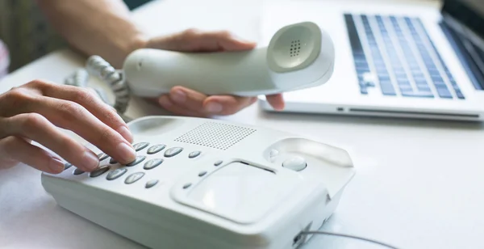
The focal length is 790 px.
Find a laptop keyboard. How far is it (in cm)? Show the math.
Pixel: (398, 58)
Opposite edges: (344, 18), (463, 99)
Size in the image = √((463 − 344)² + (99 − 18)²) = 144 px
Real size ≈ 18.0 cm
Distance = focal length × real size / size in the image = 790 × 18.0 / 144 = 98.8 cm
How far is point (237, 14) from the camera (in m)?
1.185
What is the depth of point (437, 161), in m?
0.844
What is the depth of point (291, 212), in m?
0.663
